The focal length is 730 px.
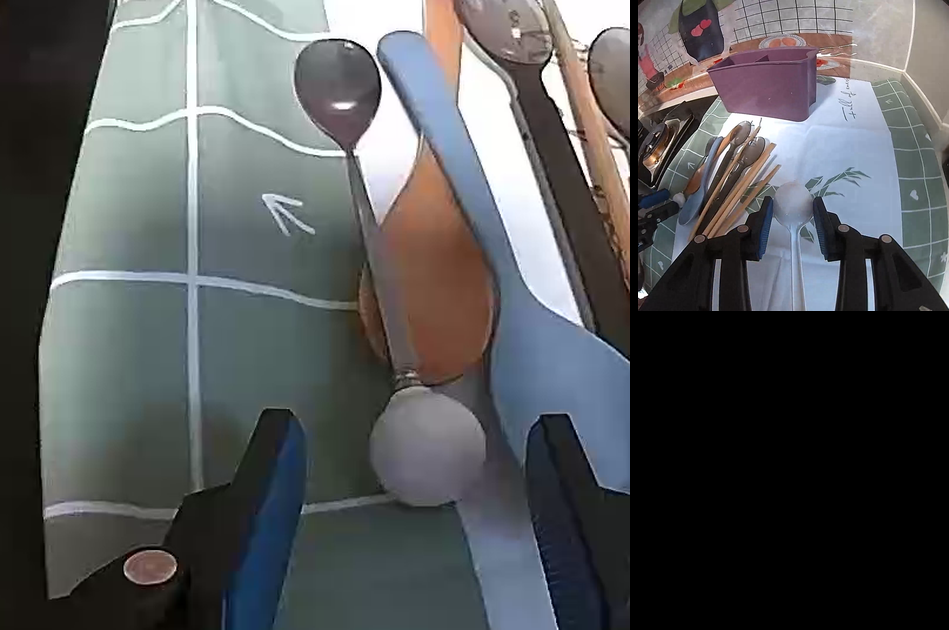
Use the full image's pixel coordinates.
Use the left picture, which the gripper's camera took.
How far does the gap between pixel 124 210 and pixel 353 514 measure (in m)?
0.080

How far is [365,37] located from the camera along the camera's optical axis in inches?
8.32

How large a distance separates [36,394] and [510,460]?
9.9 cm

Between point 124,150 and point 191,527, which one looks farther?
point 124,150

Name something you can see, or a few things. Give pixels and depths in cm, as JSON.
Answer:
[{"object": "wooden spoon", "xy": [434, 255], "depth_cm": 16.6}, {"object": "green checked mat", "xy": [175, 196], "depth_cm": 15.7}, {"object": "blue paddle", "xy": [528, 314], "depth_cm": 16.0}]

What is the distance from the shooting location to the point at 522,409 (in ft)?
0.482

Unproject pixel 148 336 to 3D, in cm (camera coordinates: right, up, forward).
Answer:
(-3.3, -0.5, 14.1)

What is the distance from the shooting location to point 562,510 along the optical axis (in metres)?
0.092

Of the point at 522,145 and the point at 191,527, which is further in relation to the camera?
the point at 522,145

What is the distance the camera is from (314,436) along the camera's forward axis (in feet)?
0.468

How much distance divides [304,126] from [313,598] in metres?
0.119

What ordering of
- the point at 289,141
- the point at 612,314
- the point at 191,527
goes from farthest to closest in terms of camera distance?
1. the point at 289,141
2. the point at 612,314
3. the point at 191,527

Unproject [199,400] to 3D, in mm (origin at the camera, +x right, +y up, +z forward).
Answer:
(-23, -17, 139)

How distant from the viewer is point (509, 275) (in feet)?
0.544

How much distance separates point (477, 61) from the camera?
209 millimetres

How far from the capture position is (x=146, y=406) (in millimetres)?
135

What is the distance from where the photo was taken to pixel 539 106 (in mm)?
196

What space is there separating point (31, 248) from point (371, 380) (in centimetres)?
8.5
